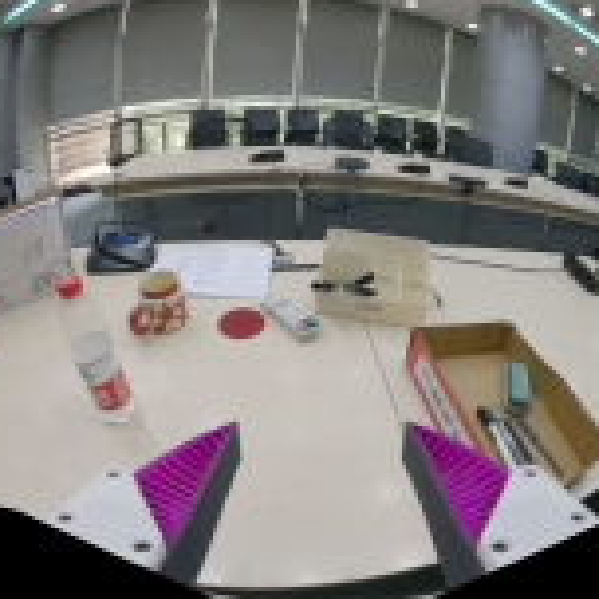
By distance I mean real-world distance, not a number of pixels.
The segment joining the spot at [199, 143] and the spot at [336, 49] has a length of 256 cm.
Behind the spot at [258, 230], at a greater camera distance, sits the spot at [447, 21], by 152 cm.
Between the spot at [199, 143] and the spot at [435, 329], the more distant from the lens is the spot at [199, 143].
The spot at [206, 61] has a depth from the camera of 392 cm.
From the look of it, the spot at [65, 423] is 41 cm from the camera.
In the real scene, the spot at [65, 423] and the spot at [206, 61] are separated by 512 cm, point to point.
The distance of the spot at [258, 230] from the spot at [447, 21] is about 515 cm.
